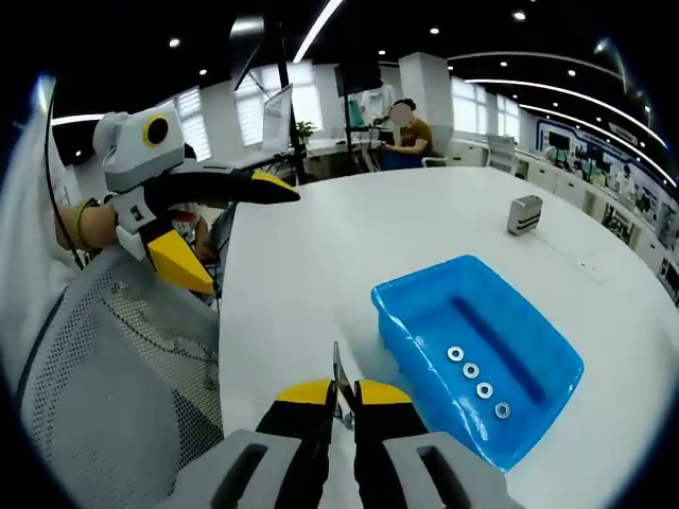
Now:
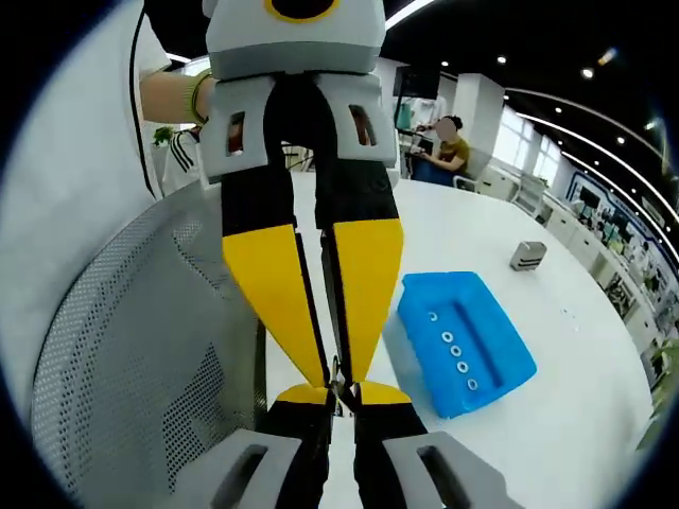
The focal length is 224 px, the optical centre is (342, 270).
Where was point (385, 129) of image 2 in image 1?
moved
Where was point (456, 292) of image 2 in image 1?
[454, 285]
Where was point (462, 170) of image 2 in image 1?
[427, 150]
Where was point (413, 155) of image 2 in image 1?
[376, 149]
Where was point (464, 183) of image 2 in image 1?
[433, 163]
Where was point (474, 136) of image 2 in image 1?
[430, 114]
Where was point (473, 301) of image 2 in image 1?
[479, 294]
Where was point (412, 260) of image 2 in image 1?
[389, 261]
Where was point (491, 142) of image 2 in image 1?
[449, 116]
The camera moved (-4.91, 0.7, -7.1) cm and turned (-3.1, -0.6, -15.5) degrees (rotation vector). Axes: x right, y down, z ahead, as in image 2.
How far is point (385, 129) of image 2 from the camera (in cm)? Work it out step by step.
In image 1: it moved, so can't triangulate
Depth by eye ≈ 7.4 cm
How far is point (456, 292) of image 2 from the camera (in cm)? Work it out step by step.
In image 1: (454, 285)
Lens distortion: too large to triangulate
Depth by eye ≈ 28.5 cm
